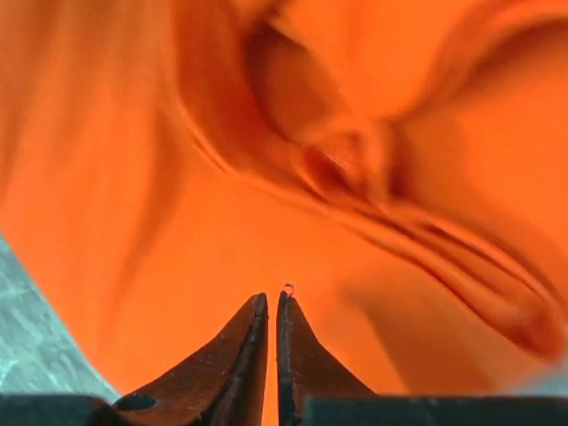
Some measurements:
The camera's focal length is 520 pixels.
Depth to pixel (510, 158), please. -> About 14.7 cm from the camera.
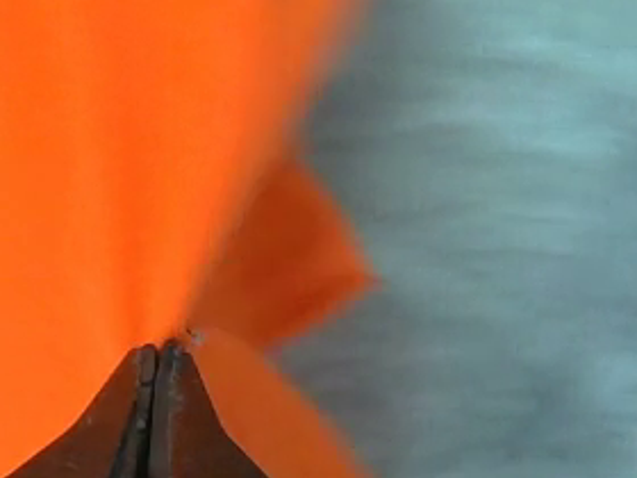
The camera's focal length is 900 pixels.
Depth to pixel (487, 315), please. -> About 22.7 cm from the camera.
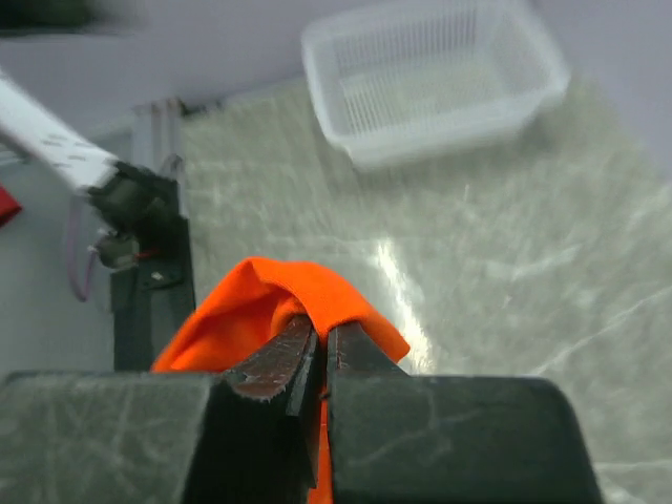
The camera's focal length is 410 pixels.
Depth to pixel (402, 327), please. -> About 54.9 cm from the camera.
